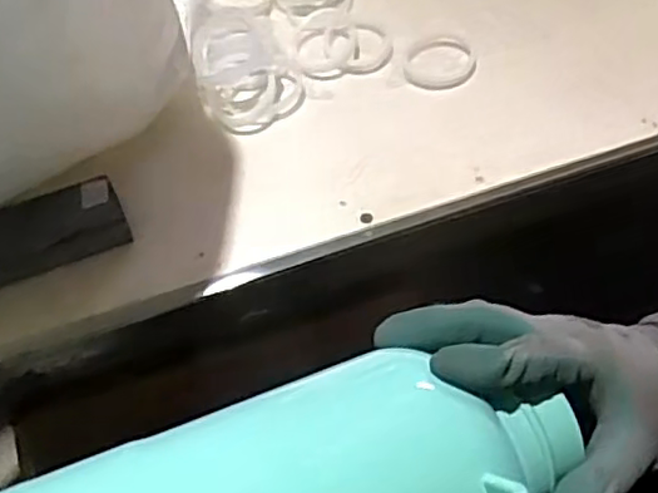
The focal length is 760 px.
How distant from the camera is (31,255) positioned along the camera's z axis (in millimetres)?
553

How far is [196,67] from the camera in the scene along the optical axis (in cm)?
67.7

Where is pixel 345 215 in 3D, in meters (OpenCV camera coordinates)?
(0.013, -0.024, 0.592)

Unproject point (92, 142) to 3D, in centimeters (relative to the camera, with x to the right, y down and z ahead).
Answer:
(-17.5, -7.7, 58.2)

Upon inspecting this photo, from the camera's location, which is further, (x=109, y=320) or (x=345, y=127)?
(x=345, y=127)

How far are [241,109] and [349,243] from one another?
0.163 metres

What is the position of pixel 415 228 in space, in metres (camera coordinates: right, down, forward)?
(0.068, -0.014, 0.597)

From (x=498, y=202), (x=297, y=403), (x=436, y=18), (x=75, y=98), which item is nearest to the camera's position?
(x=297, y=403)

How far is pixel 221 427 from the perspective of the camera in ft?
1.138

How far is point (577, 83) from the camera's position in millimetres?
691

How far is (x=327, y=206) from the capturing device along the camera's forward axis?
59.8cm

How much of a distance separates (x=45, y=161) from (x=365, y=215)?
9.14 inches

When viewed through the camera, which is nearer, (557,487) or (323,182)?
(557,487)

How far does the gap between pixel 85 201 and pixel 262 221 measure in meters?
0.127

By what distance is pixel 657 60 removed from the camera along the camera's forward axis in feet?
2.316

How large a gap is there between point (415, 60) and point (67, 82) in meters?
0.326

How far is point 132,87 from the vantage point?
0.595 metres

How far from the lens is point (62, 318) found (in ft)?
1.784

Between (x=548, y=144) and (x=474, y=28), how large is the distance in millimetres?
174

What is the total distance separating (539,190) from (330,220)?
0.175 m

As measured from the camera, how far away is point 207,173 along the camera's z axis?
685 millimetres

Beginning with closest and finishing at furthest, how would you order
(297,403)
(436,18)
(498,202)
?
(297,403)
(498,202)
(436,18)

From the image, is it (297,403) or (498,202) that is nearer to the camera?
(297,403)
